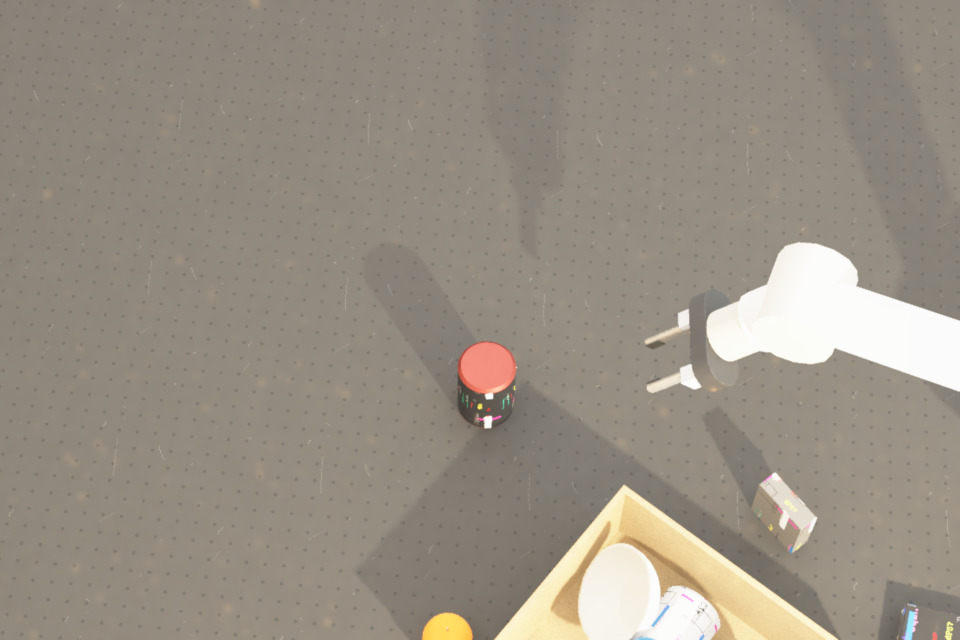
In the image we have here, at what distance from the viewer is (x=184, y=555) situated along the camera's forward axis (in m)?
2.51

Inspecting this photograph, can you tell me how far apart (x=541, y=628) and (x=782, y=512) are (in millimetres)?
331

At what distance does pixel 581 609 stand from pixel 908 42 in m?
1.02

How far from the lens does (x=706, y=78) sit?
286.4 cm

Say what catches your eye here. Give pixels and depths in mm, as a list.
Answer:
- box (783, 513): 2465 mm
- bowl (618, 594): 2444 mm

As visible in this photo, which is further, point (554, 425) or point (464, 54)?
point (464, 54)

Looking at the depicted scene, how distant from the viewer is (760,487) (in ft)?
8.14

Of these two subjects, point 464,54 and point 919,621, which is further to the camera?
point 464,54

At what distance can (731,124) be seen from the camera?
9.273 ft

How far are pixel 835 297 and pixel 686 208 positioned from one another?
0.52 metres

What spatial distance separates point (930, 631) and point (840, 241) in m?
0.57

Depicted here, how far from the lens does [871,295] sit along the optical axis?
226.7 cm

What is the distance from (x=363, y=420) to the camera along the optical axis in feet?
8.53

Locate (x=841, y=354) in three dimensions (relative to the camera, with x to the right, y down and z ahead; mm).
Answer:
(481, 46, 2654)

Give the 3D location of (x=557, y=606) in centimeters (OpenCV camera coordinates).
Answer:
(9.6, 35.6, 247.8)

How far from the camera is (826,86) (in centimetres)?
286.0

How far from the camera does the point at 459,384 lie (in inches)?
99.71
